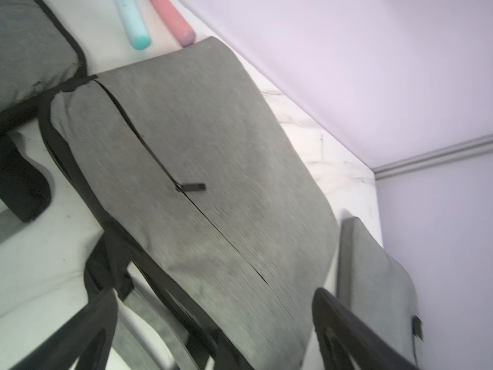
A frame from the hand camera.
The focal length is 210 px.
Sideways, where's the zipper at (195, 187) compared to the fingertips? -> Best guess: 2.6 cm to the left.
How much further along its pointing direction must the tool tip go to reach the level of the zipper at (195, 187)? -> Approximately 13.5 cm.
